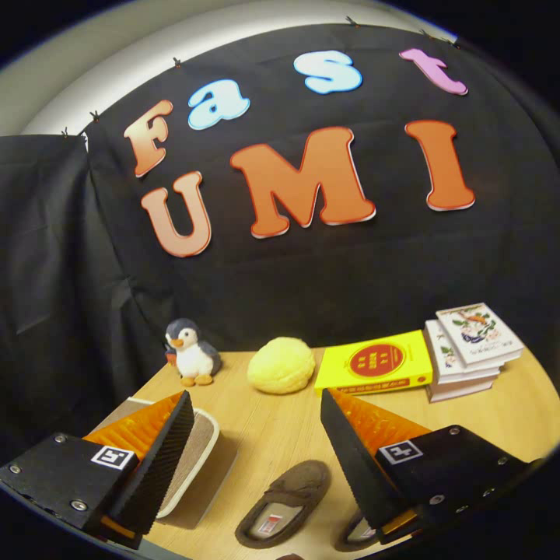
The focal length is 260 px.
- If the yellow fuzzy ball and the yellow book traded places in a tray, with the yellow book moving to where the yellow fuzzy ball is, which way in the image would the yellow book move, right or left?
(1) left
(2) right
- (1) left
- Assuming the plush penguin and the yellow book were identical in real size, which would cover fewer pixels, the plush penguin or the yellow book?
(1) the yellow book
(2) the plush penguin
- (2) the plush penguin
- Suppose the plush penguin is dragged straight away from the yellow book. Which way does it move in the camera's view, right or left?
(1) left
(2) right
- (1) left
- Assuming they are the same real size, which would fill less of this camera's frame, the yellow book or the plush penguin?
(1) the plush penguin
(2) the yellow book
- (1) the plush penguin
